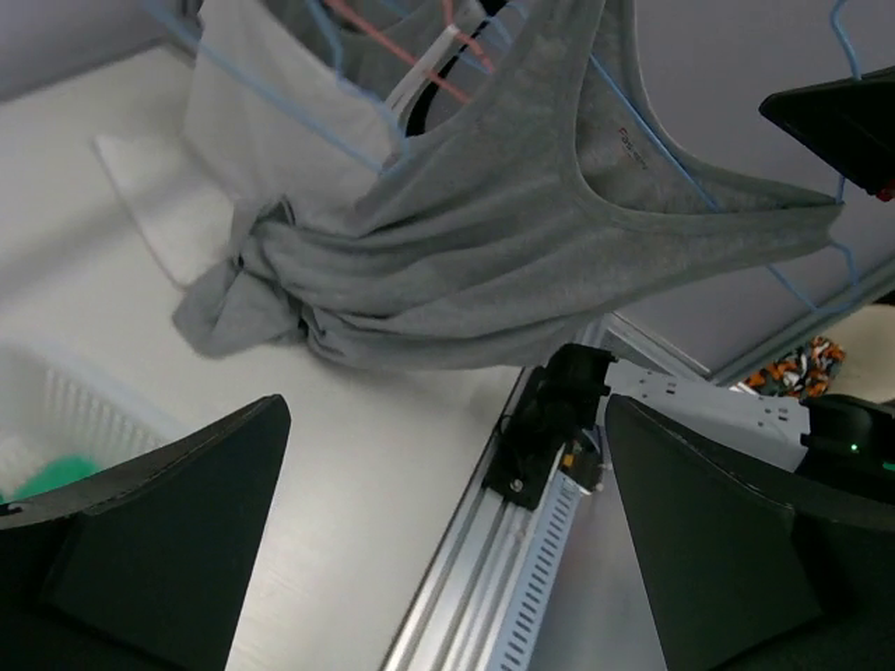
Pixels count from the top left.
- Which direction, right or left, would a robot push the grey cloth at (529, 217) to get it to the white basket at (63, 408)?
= left
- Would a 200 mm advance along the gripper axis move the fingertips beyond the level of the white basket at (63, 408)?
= Yes.
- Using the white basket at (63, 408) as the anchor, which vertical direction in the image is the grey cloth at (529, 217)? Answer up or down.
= up
